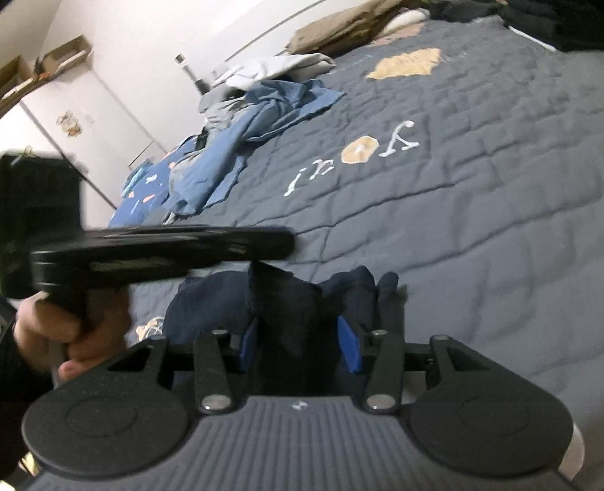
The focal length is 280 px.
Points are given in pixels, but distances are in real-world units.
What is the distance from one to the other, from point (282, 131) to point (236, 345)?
58.1cm

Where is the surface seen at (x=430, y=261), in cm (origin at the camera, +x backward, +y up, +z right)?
(-20.1, -0.6, 10.1)

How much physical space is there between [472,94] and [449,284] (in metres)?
0.308

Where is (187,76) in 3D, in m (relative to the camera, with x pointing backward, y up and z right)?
(-1.634, 1.286, -0.818)

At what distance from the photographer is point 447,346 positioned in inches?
3.23

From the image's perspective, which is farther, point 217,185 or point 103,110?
point 103,110

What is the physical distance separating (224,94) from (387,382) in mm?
1034

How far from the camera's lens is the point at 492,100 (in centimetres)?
26.4

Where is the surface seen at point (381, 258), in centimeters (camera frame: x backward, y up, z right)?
(-23.4, -0.4, 7.0)

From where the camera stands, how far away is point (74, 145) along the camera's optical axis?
4.976 feet

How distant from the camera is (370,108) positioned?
0.445 metres

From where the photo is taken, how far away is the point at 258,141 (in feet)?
1.950

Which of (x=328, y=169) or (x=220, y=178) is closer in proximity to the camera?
(x=328, y=169)

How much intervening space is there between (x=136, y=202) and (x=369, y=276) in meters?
1.057

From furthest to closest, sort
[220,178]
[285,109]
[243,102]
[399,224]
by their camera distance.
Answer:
[243,102], [285,109], [220,178], [399,224]

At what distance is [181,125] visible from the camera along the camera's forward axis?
6.540ft

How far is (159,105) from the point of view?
1.863 m

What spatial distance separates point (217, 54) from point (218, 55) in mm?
14

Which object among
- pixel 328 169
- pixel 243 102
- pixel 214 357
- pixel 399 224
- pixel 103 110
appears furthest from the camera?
pixel 103 110

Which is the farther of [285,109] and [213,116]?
[213,116]

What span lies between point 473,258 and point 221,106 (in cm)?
88.9

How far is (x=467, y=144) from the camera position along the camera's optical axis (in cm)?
24.9

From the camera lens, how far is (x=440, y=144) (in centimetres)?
27.5
